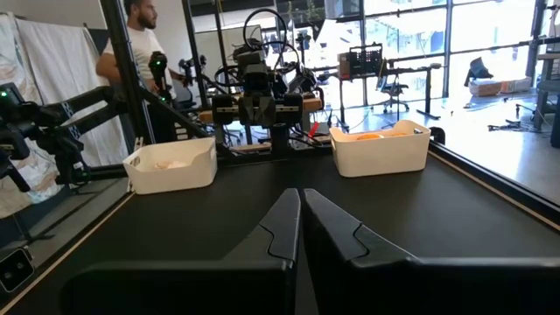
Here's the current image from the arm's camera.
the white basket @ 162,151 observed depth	73 cm
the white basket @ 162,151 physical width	20 cm
